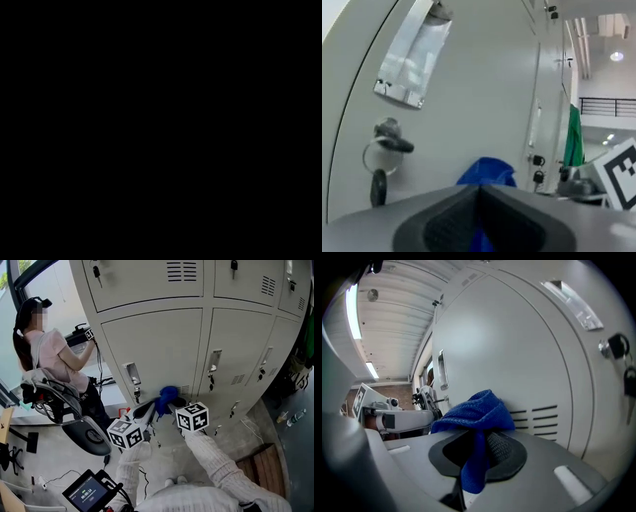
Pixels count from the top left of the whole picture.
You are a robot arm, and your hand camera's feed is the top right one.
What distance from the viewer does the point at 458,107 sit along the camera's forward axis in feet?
0.512

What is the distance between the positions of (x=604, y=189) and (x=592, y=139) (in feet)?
25.123

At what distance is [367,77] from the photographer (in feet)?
0.283

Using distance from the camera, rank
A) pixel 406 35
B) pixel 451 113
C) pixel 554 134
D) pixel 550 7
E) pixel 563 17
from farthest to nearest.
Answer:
pixel 563 17, pixel 554 134, pixel 550 7, pixel 451 113, pixel 406 35

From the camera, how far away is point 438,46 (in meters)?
0.125

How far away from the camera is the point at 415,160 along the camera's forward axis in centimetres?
12.5

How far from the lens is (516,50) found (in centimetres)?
23.9

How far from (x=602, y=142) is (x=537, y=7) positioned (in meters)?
7.604

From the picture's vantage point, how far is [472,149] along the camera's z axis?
0.181m

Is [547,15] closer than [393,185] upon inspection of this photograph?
No

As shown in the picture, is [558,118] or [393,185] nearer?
[393,185]

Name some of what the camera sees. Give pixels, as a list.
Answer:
- blue strip [481, 248]

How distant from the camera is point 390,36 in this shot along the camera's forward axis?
92 mm

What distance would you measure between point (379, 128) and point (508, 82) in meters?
0.194

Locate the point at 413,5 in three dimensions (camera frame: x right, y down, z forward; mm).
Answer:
(-57, -104, 98)

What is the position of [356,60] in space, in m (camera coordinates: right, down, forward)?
(-0.084, -0.043, 0.078)

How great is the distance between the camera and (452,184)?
0.162 metres
